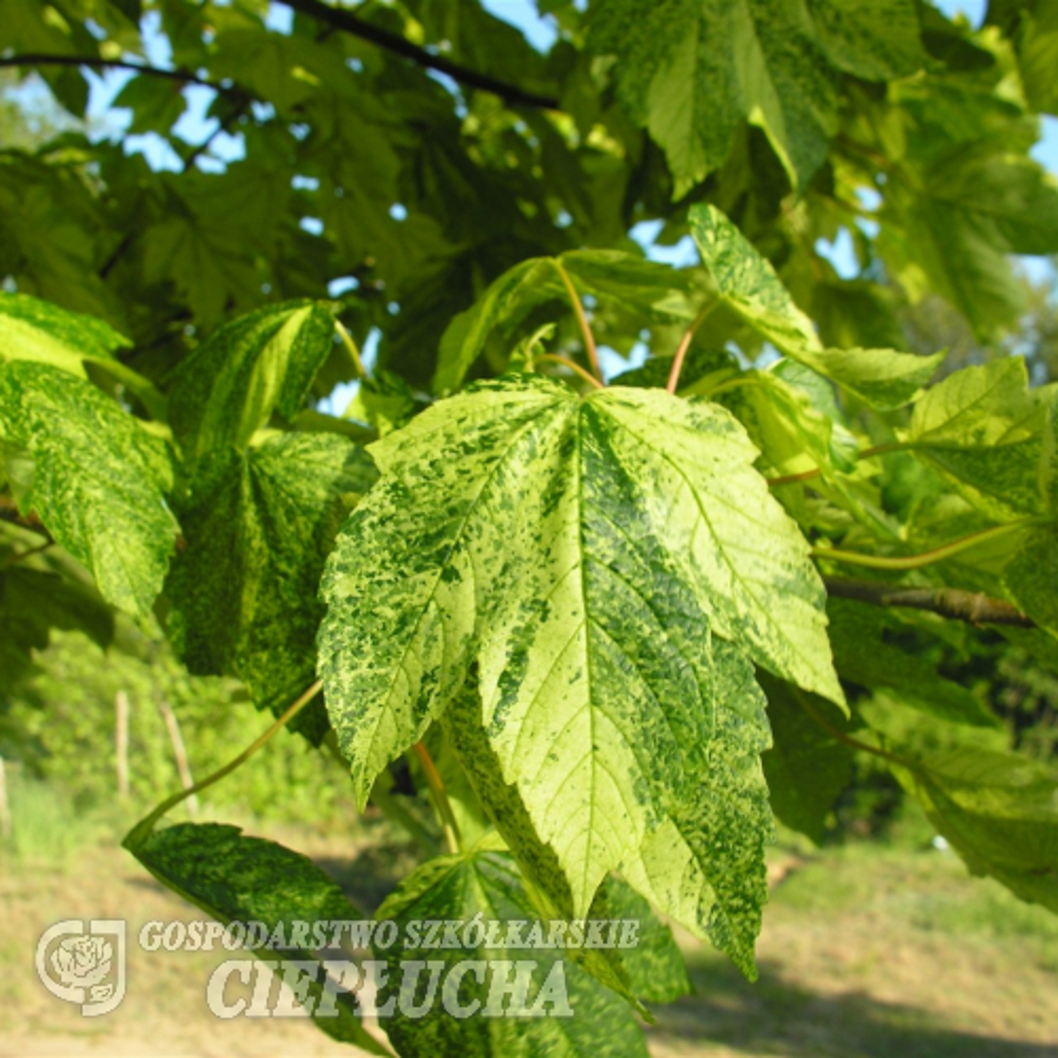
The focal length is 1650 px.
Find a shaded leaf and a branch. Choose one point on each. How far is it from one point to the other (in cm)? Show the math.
Shaded leaf: at (263, 563), depth ≈ 52.9 cm
Branch: at (932, 602), depth ≈ 54.4 cm
Difference across the image ≈ 21.8 cm
Depth difference = 54.4 − 52.9 = 1.5 cm
Total distance = √(difference across the image² + depth difference²) = √(21.8² + 1.5²) = 21.9 cm
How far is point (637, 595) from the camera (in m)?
0.449
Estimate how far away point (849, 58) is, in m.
0.750
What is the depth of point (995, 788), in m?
0.618
